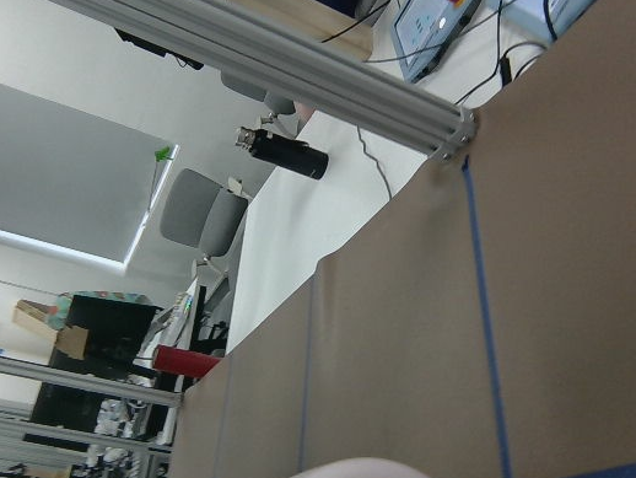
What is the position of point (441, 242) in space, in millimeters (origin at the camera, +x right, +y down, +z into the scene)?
(142, 4, 653)

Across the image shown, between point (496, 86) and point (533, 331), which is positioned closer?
point (533, 331)

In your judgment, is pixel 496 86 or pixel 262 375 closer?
pixel 496 86

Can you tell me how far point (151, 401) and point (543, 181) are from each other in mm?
1290

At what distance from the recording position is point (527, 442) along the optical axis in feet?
1.508

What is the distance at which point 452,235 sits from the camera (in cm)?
63.7

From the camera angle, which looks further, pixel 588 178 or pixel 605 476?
pixel 588 178

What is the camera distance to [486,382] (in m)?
0.522

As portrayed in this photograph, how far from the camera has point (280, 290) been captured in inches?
56.17

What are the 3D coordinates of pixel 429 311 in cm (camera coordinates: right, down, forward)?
(12.4, 8.1, 63.4)

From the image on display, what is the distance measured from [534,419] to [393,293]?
0.919 ft

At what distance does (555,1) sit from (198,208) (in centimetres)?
275.5

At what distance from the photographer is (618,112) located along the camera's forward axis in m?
0.473

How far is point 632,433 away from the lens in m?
0.382

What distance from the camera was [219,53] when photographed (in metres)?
0.558

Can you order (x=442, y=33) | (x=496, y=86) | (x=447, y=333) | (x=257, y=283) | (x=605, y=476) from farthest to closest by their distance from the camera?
1. (x=257, y=283)
2. (x=442, y=33)
3. (x=496, y=86)
4. (x=447, y=333)
5. (x=605, y=476)

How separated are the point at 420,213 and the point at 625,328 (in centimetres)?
33.2

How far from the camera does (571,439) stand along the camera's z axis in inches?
16.66

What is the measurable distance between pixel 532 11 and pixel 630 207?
1.381 feet

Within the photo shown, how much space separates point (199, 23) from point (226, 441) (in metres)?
0.854

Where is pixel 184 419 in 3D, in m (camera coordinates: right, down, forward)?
(-0.353, 0.479, 1.503)

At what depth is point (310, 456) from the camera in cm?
79.0

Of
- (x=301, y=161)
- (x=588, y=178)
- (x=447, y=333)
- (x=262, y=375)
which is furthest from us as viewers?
(x=301, y=161)
